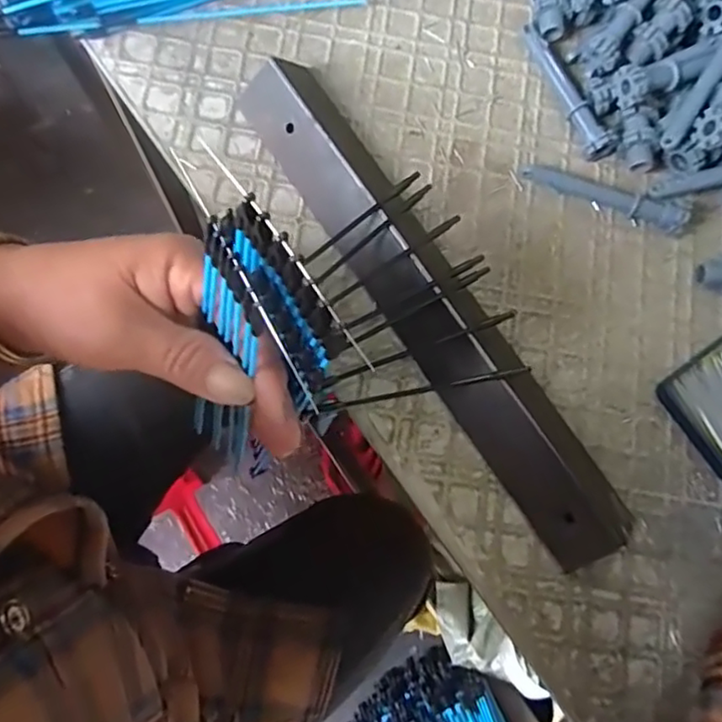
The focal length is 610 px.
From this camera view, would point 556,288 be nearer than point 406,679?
Yes

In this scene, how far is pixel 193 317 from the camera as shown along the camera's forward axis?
25.0cm

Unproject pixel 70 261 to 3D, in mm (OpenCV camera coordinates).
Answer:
(-115, -39, 241)

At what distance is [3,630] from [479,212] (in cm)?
30.4

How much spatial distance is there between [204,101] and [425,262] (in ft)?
0.543

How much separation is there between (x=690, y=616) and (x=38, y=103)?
4.194 ft

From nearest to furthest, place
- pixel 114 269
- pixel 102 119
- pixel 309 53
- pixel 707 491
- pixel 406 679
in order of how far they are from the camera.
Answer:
pixel 114 269 → pixel 707 491 → pixel 309 53 → pixel 406 679 → pixel 102 119

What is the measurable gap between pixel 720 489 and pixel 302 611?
13.03 inches

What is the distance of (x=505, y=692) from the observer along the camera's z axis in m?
0.833

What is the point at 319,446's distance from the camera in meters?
1.058

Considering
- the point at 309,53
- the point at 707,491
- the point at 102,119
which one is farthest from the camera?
the point at 102,119

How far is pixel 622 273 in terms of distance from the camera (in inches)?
14.09

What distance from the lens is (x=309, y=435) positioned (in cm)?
106.9

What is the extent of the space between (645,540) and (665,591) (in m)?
0.026

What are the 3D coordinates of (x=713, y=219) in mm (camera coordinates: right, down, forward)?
(213, -86, 369)

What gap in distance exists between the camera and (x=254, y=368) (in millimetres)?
235

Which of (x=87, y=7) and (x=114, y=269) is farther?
(x=87, y=7)

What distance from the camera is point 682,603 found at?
320 mm

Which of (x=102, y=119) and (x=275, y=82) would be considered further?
(x=102, y=119)

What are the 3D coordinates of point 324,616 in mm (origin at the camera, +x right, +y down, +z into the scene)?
(-30, 211, 506)

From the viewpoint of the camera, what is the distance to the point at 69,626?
26.1 cm

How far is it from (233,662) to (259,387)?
0.330m

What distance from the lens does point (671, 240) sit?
0.364 metres
